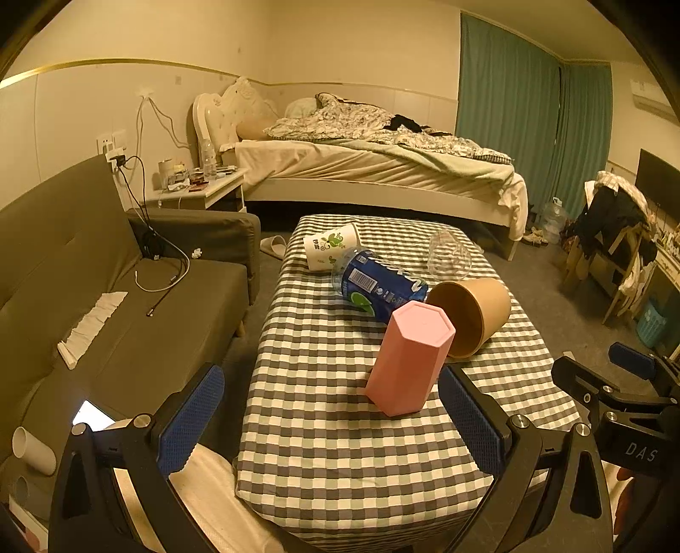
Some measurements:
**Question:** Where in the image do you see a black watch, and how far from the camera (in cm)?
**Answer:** Not found.

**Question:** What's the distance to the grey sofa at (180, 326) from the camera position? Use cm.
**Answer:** 57.6 centimetres.

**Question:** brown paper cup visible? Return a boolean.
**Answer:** True

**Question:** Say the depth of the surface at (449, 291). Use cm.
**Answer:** 28.5 centimetres.

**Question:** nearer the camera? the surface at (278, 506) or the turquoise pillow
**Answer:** Not in view.

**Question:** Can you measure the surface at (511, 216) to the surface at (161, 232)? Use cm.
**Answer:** 190.6 centimetres.

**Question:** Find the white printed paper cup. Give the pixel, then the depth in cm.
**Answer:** (329, 251), 37.3 centimetres

